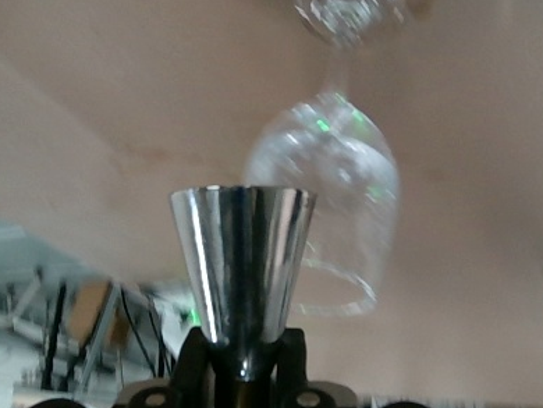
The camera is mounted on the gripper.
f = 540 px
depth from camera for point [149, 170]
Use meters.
It's 0.573 m away.
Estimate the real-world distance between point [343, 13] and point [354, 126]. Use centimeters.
Best guess: 12.3 cm.
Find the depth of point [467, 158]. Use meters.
About 0.457 m.
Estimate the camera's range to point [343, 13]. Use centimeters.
It's roughly 34.6 cm from the lens.
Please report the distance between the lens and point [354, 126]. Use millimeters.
Roughly 259 mm.
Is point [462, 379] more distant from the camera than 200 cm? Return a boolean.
false
